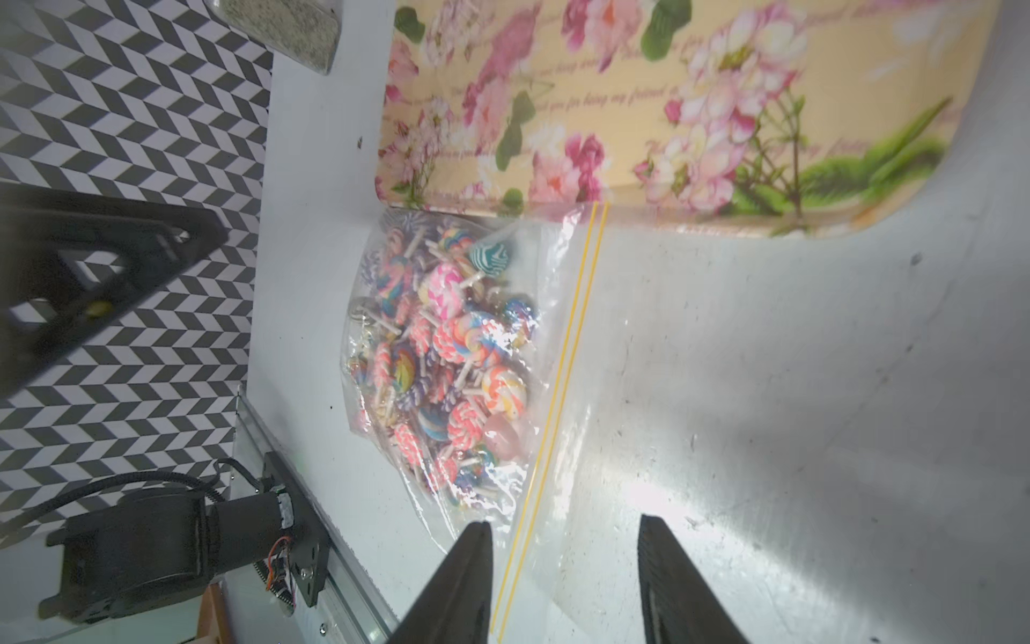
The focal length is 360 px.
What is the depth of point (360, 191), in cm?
31.0
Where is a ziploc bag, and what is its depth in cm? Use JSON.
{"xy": [459, 307], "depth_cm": 18.4}
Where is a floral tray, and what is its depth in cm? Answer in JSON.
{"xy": [735, 117], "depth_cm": 12.1}
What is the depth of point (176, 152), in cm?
48.4
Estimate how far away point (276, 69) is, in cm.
48.5
